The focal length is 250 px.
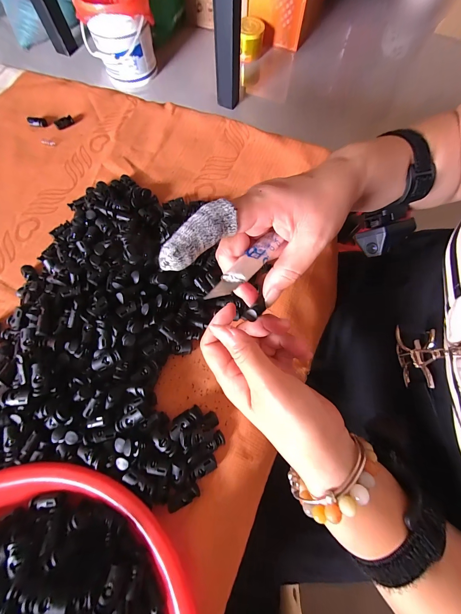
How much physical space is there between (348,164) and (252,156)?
0.206m

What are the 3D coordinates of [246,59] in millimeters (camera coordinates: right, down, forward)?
(77, -1201, 1232)

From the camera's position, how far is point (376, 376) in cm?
25.7

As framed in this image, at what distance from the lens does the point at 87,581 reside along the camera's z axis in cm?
17.8

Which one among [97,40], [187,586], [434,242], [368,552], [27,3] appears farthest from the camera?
[27,3]

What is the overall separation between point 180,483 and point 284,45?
1826mm

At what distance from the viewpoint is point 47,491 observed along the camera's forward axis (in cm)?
21.3

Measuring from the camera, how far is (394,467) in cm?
19.5

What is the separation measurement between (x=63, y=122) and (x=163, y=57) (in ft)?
4.285

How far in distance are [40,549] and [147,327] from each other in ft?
0.585

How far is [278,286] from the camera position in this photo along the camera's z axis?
0.191 metres

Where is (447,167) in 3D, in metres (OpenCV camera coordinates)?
(0.202, -0.130, 0.237)

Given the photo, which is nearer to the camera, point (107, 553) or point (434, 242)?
point (107, 553)

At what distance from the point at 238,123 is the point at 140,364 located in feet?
1.190

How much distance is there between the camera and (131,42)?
101.0 cm

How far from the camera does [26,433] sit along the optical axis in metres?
0.223

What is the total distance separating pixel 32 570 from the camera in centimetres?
17.5

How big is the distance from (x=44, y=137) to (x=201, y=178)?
242 millimetres

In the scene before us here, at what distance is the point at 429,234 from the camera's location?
0.310 m

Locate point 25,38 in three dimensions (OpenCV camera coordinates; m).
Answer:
(-0.962, -1.259, 1.193)

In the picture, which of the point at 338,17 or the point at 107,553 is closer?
the point at 107,553

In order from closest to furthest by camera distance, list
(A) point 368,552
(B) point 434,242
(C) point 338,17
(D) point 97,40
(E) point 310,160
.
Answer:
1. (A) point 368,552
2. (B) point 434,242
3. (E) point 310,160
4. (D) point 97,40
5. (C) point 338,17

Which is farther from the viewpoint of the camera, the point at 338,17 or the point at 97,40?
the point at 338,17
